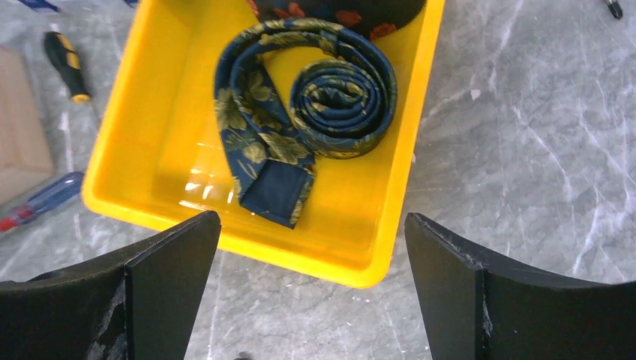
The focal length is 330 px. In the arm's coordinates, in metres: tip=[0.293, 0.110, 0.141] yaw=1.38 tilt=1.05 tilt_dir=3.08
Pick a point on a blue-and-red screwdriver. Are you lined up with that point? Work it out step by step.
Blue-and-red screwdriver: pixel (60, 191)
Where the gripper would land if it went straight down: (352, 225)
Error right in the picture ≈ -0.287 m
Error up in the picture ≈ 0.033 m
Picture right, in the arm's axes = (cos(yaw), sin(yaw)) = (cos(1.38), sin(1.38)) = (0.190, 0.982)
Picture up, in the arm's axes = (-sin(yaw), cos(yaw)) = (-0.982, 0.190)
Move = error right × picture right + error up × picture up = -0.287 × (0.190, 0.982) + 0.033 × (-0.982, 0.190) = (-0.087, -0.276) m
Goal = tip + move = (0.293, 0.110) + (-0.087, -0.276) = (0.206, -0.166) m
Length of the move = √((-0.087)² + (-0.276)²) = 0.289 m
Lined up (within 0.02 m)? 0.289 ≥ 0.02, so no
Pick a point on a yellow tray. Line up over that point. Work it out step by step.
Yellow tray: pixel (157, 155)
Where the gripper would land if it went straight down: (352, 225)
Error right in the picture ≈ -0.185 m
Error up in the picture ≈ 0.067 m
Picture right, in the arm's axes = (cos(yaw), sin(yaw)) = (cos(1.38), sin(1.38)) = (0.190, 0.982)
Picture up, in the arm's axes = (-sin(yaw), cos(yaw)) = (-0.982, 0.190)
Move = error right × picture right + error up × picture up = -0.185 × (0.190, 0.982) + 0.067 × (-0.982, 0.190) = (-0.101, -0.169) m
Goal = tip + move = (0.293, 0.110) + (-0.101, -0.169) = (0.192, -0.059) m
Length of the move = √((-0.101)² + (-0.169)²) = 0.197 m
Lined up already (within 0.02 m)? 0.197 ≥ 0.02, so no
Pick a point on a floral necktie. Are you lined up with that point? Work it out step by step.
Floral necktie: pixel (334, 125)
Where the gripper would land if it went straight down: (352, 225)
Error right in the picture ≈ -0.006 m
Error up in the picture ≈ 0.072 m
Picture right, in the arm's axes = (cos(yaw), sin(yaw)) = (cos(1.38), sin(1.38)) = (0.190, 0.982)
Picture up, in the arm's axes = (-sin(yaw), cos(yaw)) = (-0.982, 0.190)
Move = error right × picture right + error up × picture up = -0.006 × (0.190, 0.982) + 0.072 × (-0.982, 0.190) = (-0.072, 0.008) m
Goal = tip + move = (0.293, 0.110) + (-0.072, 0.008) = (0.221, 0.118) m
Length of the move = √((-0.072)² + 0.008²) = 0.072 m
Lined up (within 0.02 m)? 0.072 ≥ 0.02, so no
